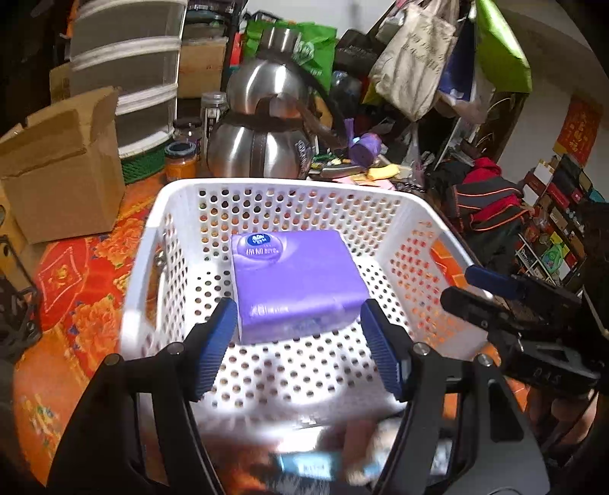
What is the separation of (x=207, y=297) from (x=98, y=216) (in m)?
0.210

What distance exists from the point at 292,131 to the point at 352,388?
0.316 meters

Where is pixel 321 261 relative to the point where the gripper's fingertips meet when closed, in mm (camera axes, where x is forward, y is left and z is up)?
(87, -22, 15)

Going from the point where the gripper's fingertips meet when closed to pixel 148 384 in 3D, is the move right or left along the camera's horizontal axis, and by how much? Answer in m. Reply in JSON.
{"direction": "left", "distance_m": 0.054}

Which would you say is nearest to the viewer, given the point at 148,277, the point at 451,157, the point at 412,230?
the point at 148,277

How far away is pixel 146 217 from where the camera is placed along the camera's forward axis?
31.1 cm

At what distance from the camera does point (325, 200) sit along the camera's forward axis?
0.830 ft

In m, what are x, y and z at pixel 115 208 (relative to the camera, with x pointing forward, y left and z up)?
(0.286, 0.289, 0.050)

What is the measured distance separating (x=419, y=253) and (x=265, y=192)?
0.202 m

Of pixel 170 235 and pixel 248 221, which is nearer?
pixel 170 235

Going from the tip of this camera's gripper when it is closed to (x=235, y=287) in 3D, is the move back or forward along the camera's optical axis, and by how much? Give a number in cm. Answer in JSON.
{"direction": "forward", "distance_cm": 6.2}

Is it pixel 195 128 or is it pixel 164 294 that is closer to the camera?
pixel 164 294

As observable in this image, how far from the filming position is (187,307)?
222mm

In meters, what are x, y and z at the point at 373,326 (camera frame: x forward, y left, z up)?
(0.098, -0.035, -0.039)

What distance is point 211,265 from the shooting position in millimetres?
268

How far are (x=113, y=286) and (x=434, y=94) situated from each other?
89.2 cm

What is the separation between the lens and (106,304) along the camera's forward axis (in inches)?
7.98

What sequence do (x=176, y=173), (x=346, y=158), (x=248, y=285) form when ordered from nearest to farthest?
(x=248, y=285) → (x=176, y=173) → (x=346, y=158)

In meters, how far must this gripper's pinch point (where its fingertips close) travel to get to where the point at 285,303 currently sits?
0.054

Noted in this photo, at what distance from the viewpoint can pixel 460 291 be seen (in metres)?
0.124

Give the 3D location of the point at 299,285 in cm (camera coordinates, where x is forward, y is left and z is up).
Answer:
(19.6, -0.1, -3.7)

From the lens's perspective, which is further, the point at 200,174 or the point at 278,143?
the point at 200,174

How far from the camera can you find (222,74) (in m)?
0.632

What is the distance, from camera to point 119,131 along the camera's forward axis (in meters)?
0.281

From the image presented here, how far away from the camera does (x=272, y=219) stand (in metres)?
0.256

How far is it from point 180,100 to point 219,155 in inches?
22.84

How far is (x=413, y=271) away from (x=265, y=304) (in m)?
0.207
